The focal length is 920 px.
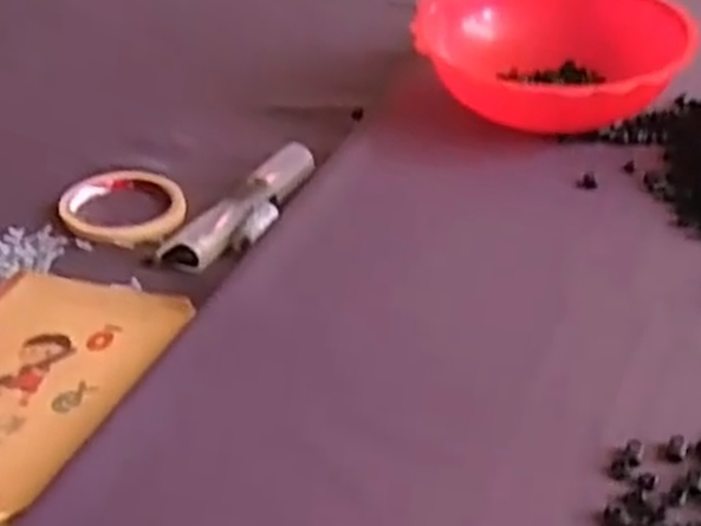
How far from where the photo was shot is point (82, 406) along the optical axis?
60.5 cm

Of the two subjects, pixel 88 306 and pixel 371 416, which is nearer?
pixel 371 416

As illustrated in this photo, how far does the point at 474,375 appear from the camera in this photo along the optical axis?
22.70 inches

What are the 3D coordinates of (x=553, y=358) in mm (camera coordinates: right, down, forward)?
(133, 63, 583)

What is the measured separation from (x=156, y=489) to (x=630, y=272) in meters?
0.356

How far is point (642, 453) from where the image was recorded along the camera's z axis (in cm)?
50.8

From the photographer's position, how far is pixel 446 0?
0.882 metres

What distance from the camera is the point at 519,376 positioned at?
57.0 cm

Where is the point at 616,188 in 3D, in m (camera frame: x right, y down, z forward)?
(0.222, -0.062, 0.749)

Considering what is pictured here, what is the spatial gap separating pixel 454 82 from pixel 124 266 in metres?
0.307

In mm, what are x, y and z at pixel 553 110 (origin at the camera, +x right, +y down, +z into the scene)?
(172, -127, 770)

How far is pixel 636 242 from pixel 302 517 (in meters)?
0.339

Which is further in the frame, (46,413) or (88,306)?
(88,306)

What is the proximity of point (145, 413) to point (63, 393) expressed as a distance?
0.073 metres

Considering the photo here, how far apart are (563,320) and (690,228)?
0.509ft

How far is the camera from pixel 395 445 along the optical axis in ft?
1.763

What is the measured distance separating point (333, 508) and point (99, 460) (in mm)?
139

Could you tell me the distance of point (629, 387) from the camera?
552 millimetres

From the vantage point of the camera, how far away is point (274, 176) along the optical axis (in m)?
0.790

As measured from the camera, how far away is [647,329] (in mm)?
596
